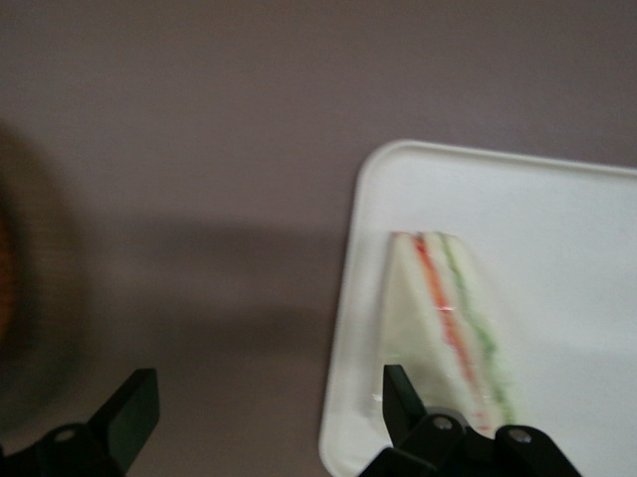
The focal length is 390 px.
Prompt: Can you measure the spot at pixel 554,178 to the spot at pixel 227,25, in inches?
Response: Close to 10.3 in.

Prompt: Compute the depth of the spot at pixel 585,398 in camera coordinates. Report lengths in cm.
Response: Roughly 28.7 cm from the viewpoint.

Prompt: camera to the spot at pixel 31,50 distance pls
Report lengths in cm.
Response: 29.6 cm from the camera.

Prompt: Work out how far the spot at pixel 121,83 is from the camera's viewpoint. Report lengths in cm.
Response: 29.3 cm.

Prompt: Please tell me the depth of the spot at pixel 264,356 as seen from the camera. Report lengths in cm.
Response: I'd say 30.9 cm.

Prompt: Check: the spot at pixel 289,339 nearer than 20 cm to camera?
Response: nope

